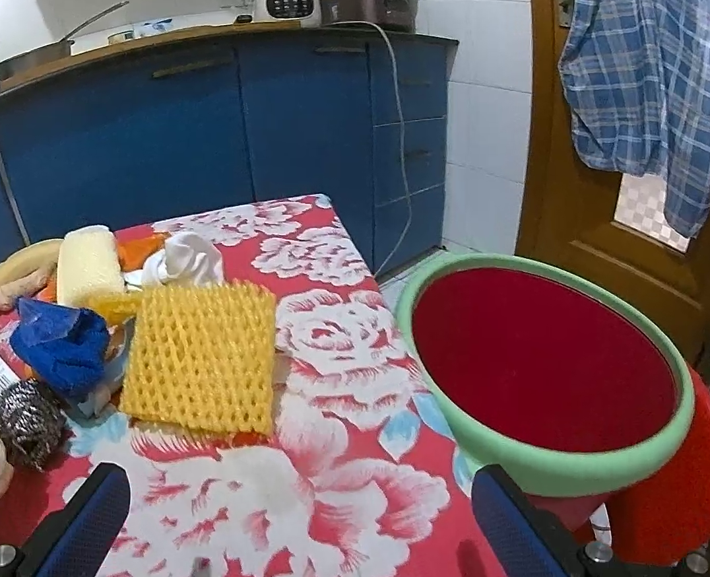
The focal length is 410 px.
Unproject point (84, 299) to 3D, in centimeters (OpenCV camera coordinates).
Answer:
(-19.7, 0.2, 25.1)

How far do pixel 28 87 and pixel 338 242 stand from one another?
552 millimetres

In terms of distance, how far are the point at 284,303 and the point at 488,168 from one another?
1.172 metres

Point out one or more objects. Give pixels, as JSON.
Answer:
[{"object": "red stool", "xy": [669, 494]}]

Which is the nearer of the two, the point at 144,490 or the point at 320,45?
the point at 144,490

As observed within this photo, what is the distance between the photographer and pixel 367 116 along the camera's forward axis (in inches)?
39.53

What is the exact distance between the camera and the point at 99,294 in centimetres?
25.7

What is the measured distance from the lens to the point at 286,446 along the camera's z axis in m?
0.185

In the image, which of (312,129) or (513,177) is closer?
(312,129)

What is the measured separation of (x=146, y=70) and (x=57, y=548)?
73.9cm

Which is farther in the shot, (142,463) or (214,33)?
(214,33)

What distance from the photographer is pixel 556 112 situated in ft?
3.298

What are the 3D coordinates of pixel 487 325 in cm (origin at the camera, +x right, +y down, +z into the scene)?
(13.7, 3.5, 40.2)

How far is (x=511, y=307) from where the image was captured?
0.394m

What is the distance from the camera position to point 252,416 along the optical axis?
0.183 meters

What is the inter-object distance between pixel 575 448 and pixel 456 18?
1256mm

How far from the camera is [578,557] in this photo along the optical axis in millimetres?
60

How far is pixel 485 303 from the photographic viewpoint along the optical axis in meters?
0.390
